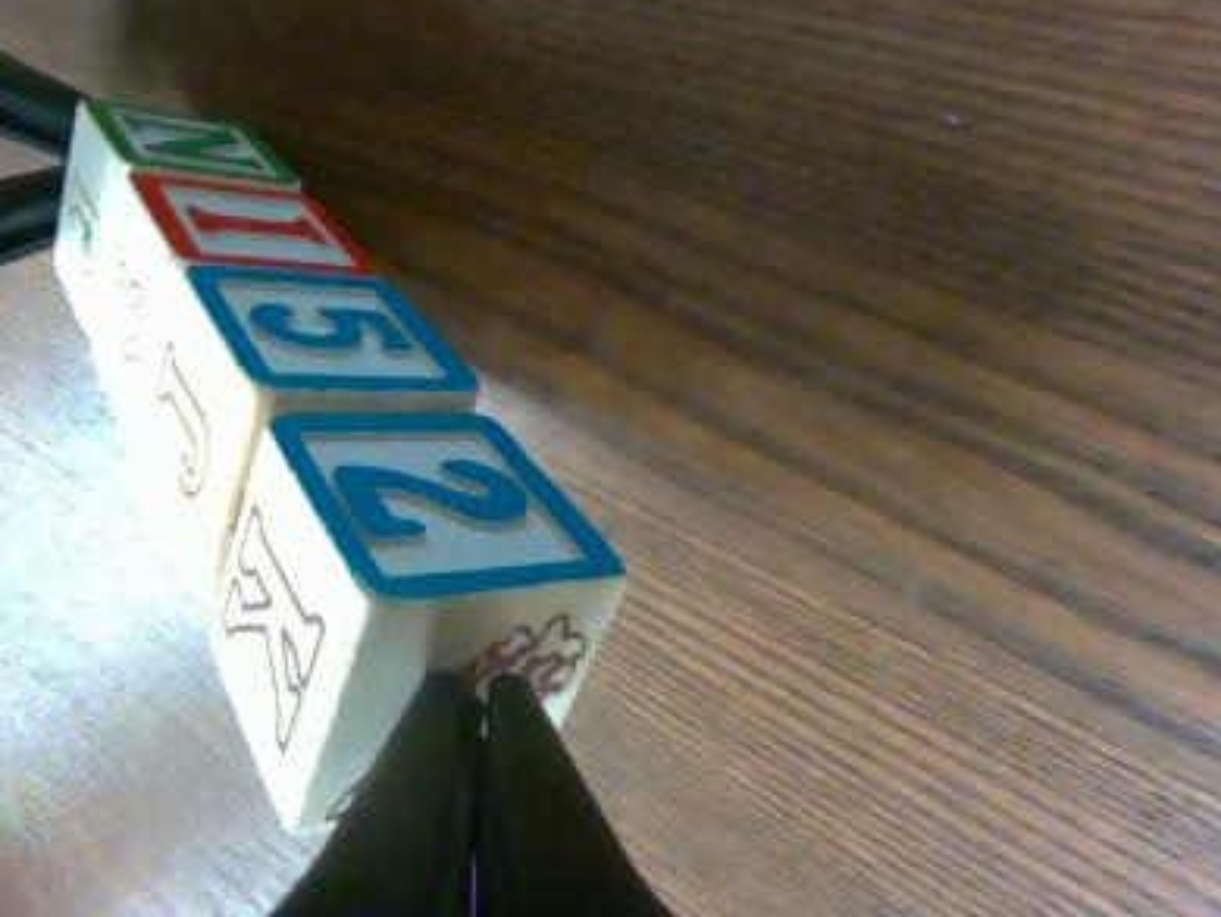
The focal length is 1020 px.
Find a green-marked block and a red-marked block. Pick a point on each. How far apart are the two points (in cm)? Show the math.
Green-marked block: pixel (180, 145), depth ≈ 15.8 cm
Red-marked block: pixel (230, 223), depth ≈ 13.7 cm
Gap across the image ≈ 2.0 cm
Depth gap = 15.8 - 13.7 = 2.1 cm
Straight-line distance = sqrt(gap across the image^2 + depth gap^2) = sqrt(2.0^2 + 2.1^2) = 2.9 cm
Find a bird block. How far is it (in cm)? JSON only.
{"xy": [417, 558], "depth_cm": 9.1}
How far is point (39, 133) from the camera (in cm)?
16.9
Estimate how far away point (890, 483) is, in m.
0.125
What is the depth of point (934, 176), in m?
0.117
